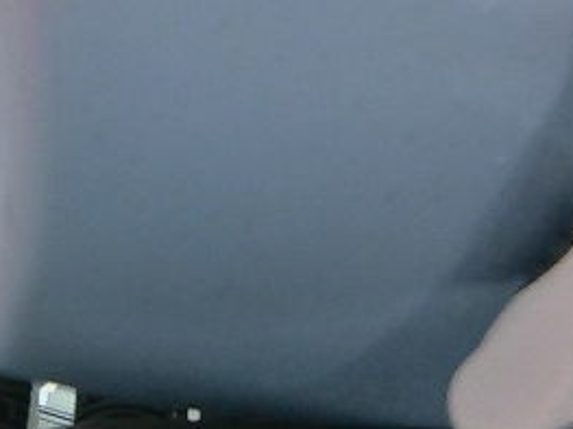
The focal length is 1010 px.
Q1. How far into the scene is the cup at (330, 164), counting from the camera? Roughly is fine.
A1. 9 centimetres

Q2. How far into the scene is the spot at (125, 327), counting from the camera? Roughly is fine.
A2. 10 centimetres

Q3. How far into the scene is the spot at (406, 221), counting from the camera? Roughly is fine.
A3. 10 centimetres

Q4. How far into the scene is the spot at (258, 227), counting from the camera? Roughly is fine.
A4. 9 centimetres

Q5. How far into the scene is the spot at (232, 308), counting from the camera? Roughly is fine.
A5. 10 centimetres

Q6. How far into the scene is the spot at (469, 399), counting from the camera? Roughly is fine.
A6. 9 centimetres

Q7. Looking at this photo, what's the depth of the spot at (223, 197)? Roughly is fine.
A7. 9 centimetres

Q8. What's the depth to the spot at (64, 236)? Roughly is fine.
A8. 9 centimetres

